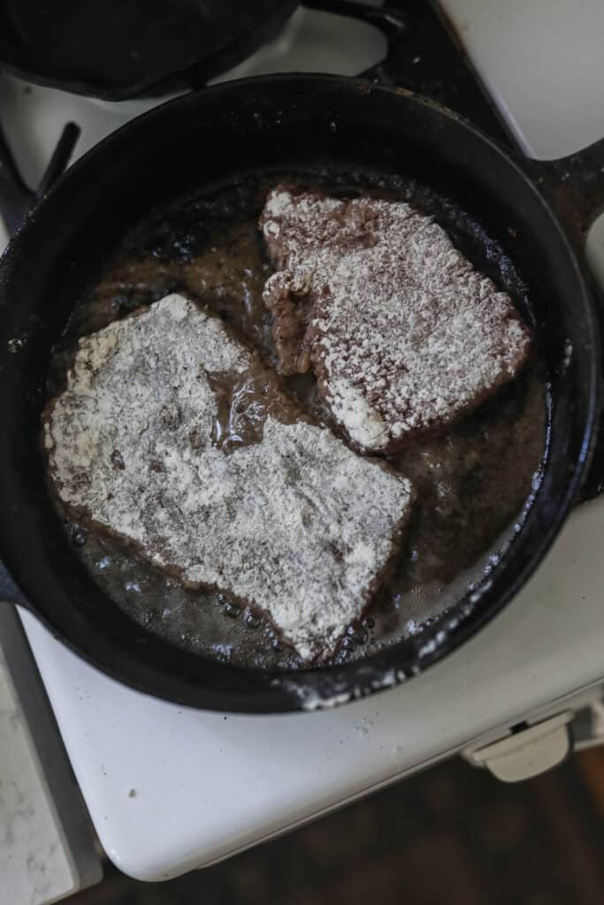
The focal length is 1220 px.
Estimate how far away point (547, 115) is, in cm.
53.3
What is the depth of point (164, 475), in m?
0.521
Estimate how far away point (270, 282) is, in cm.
52.9
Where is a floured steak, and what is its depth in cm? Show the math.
Pixel: (220, 475)
Endpoints: (76, 357), (372, 591)
Span in pixels = √((372 - 76)² + (591 - 357)²) = 377 px
Real span ≈ 16.0 cm
Distance from the camera = focal length × real span / span in pixels = 1220 × 16.0 / 377 = 51.8 cm
